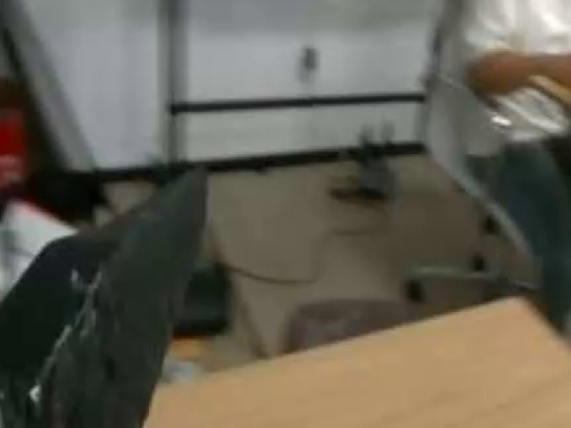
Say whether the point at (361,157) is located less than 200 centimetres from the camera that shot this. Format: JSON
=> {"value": false}
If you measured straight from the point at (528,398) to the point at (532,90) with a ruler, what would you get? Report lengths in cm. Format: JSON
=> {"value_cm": 126}
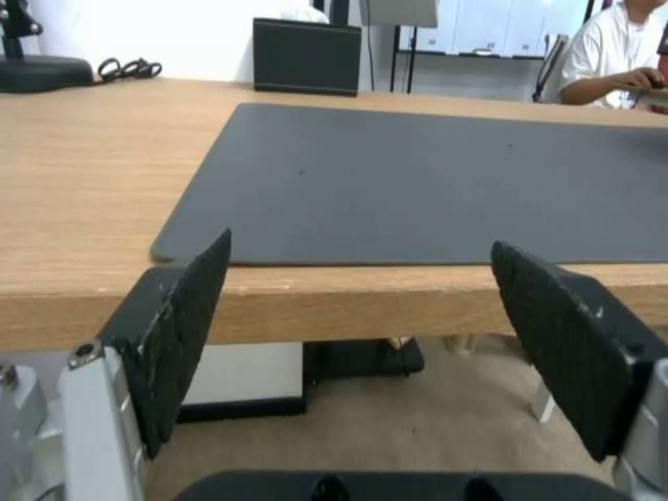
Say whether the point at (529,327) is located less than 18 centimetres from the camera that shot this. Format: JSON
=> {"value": true}
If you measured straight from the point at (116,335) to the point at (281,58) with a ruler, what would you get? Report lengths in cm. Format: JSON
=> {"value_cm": 63}
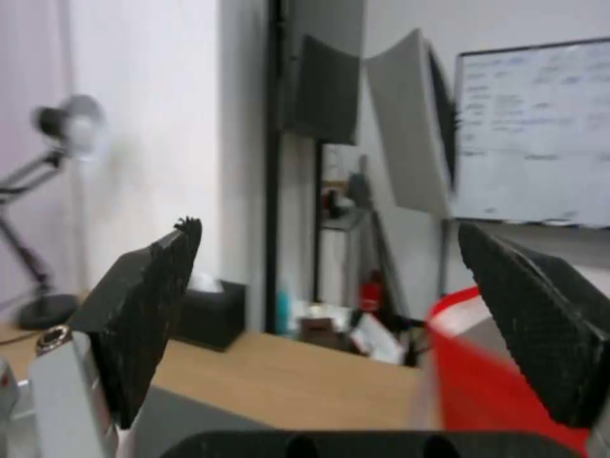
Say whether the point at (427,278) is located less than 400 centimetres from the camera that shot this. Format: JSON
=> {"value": true}
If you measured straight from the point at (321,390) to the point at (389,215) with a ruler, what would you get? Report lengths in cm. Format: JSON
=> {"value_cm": 251}
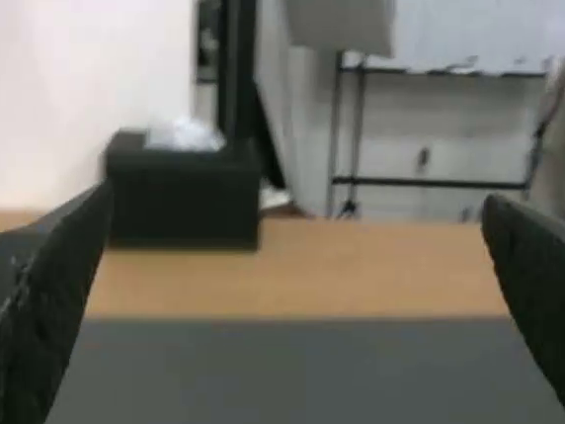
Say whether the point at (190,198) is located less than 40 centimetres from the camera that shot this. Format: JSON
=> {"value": false}
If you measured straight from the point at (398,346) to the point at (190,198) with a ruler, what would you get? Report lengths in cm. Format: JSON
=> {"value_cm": 29}
